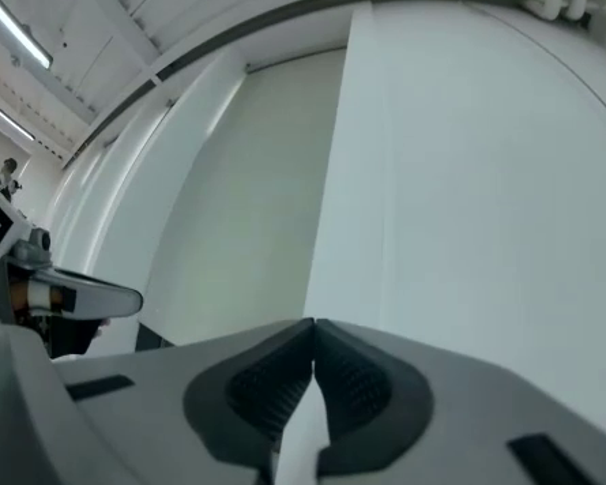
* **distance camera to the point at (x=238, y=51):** 997 mm
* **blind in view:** Yes
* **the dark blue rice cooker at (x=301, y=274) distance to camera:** No dark blue rice cooker visible
